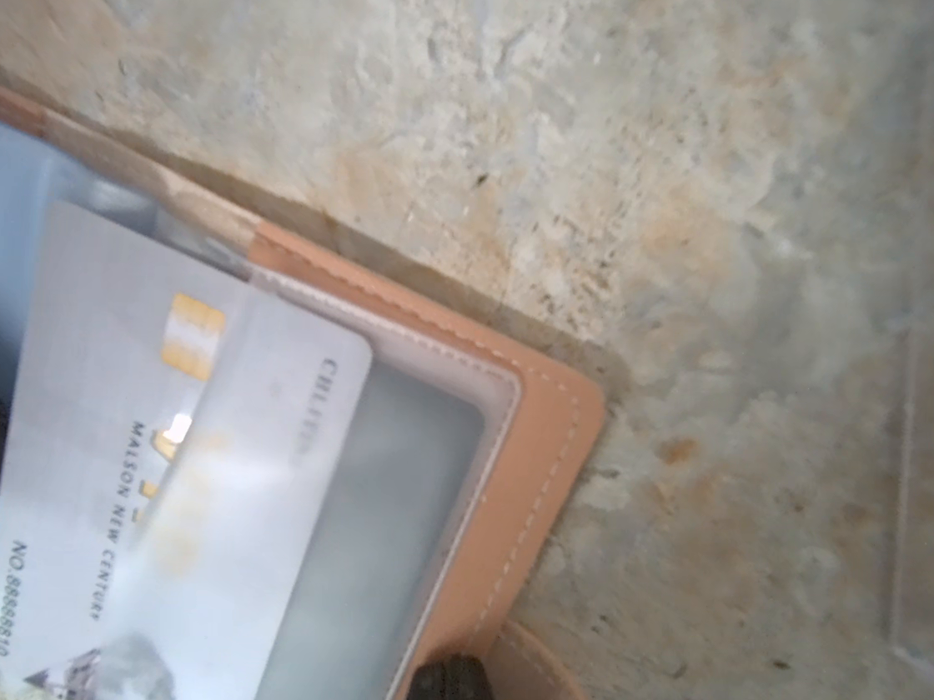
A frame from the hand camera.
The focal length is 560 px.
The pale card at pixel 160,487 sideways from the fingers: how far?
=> 52 millimetres to the left, roughly.
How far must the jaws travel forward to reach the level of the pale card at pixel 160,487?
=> Around 18 millimetres to go.
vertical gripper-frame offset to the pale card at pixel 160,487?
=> Move 25 millimetres up.
